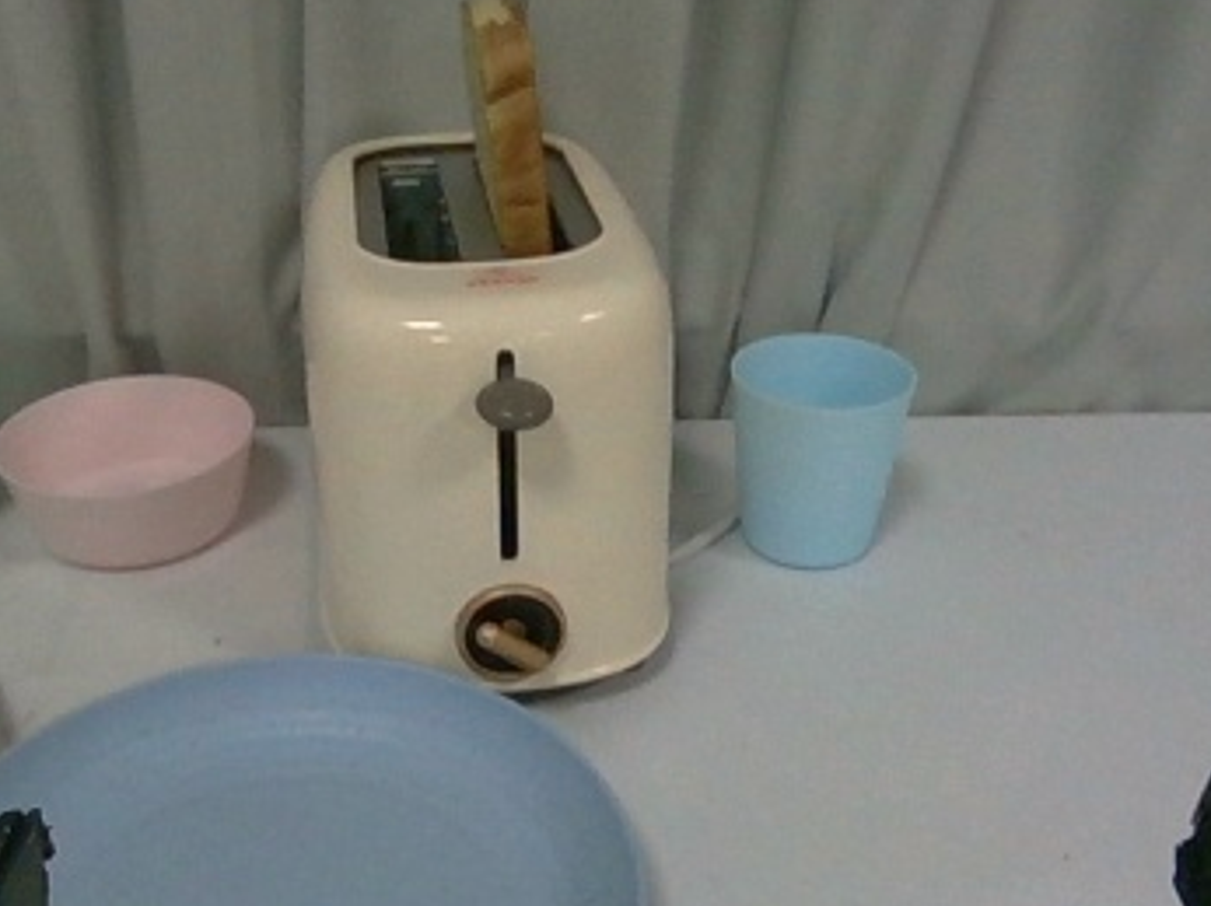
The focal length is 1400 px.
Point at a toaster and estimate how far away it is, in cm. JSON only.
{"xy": [488, 386], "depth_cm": 44.4}
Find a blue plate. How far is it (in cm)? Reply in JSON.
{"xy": [348, 893], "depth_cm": 43.8}
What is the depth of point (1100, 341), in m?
0.69
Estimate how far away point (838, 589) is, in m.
0.59
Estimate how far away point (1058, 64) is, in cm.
59.8
